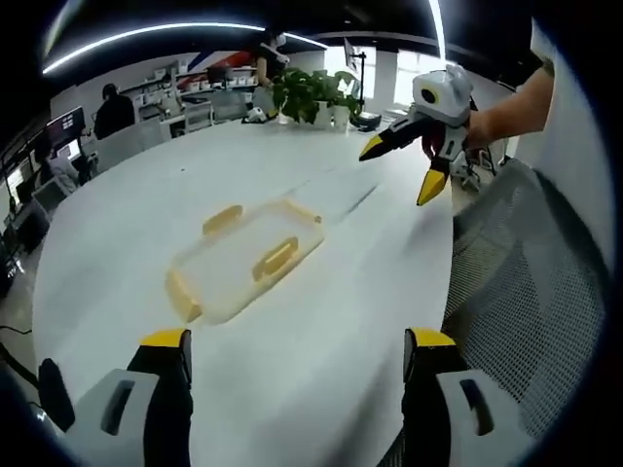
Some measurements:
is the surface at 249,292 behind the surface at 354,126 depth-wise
No
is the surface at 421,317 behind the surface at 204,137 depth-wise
No
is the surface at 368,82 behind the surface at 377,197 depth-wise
Yes
